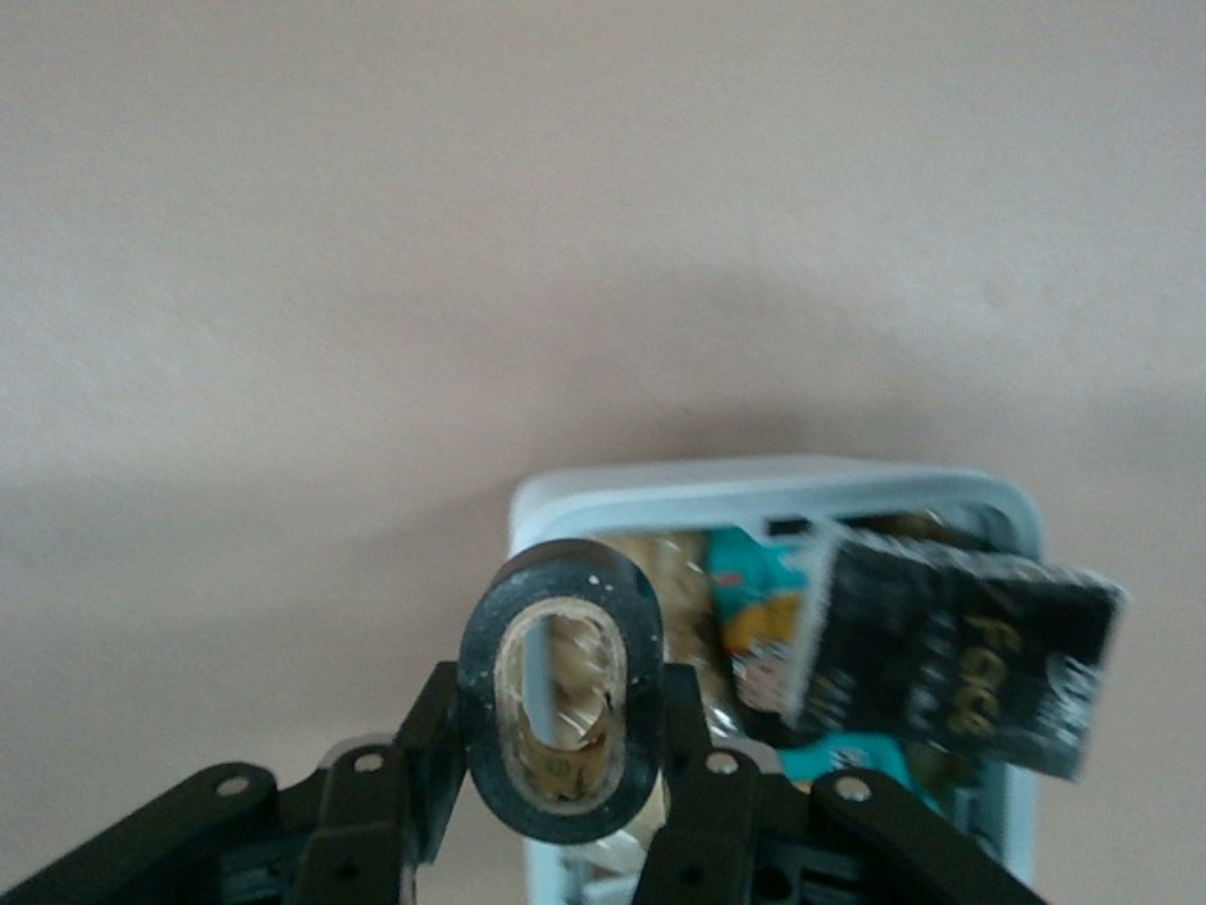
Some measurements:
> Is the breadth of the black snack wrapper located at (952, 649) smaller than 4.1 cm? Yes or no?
no
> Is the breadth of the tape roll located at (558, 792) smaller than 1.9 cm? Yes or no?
no
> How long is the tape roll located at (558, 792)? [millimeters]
57 mm
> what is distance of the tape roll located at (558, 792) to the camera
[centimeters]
14.1 cm
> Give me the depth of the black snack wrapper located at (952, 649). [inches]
7.7 in
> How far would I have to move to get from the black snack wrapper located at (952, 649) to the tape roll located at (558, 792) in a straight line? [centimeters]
11.6 cm
